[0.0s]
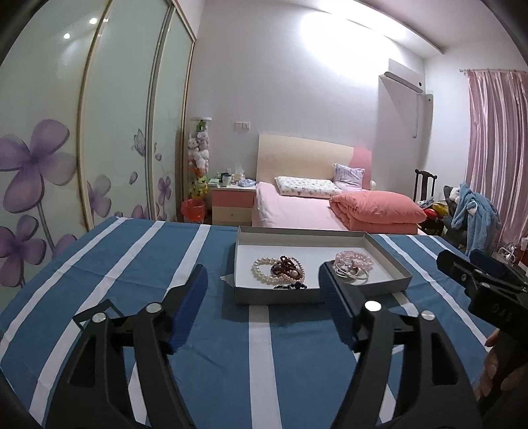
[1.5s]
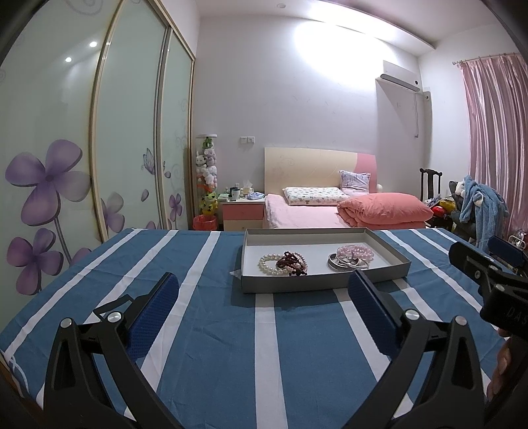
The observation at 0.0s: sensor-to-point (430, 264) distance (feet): 1.3
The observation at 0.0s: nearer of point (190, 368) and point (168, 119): point (190, 368)
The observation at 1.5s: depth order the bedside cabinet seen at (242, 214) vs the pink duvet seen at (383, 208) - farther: bedside cabinet
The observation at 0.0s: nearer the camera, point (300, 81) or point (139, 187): point (139, 187)
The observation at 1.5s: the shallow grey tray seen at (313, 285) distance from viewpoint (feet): 1.0
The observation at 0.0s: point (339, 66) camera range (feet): 6.4
